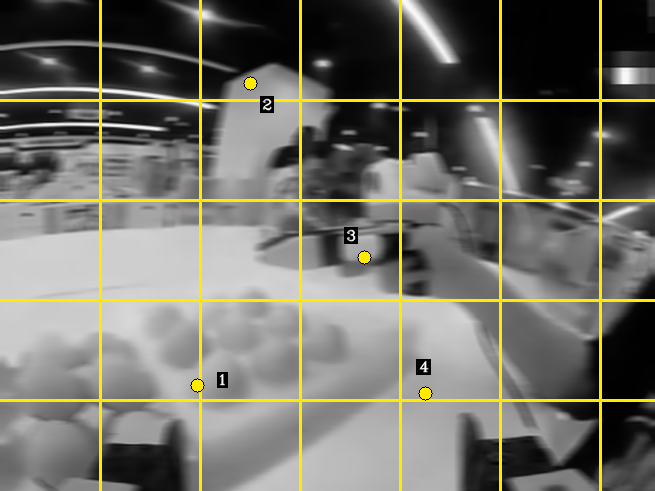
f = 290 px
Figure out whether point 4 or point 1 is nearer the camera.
Point 1
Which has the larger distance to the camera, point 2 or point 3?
Point 2
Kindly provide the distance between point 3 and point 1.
6.7 inches
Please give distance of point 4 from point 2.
158.8 inches
